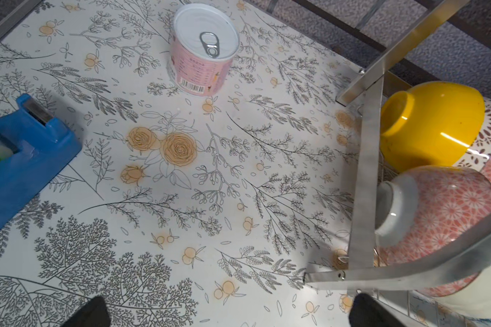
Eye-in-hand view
The segment joining the yellow bowl located at (433, 124) and the pink-and-white can located at (202, 52) has a length of 247 millimetres.
For the pink-and-white can, the width is 65 millimetres.
Along the camera's viewing axis, the rack post is 265 millimetres out.
The rack post located at (364, 182) lies at a distance from the pink patterned bowl located at (440, 209) of about 74 millimetres.
